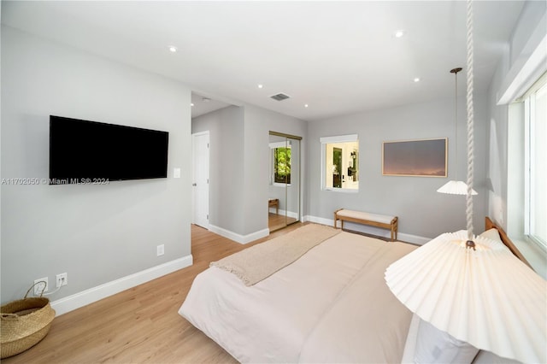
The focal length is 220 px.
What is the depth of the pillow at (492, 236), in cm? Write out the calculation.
Edge pixels: (479, 235), (503, 243)
Physical size ~ 24.2 cm
Apparent size = sqrt((503 - 479)**2 + (243 - 235)**2) = 25 px
Depth = focal length * physical size / apparent size = 220 * 24.2 / 25 = 213.0 cm
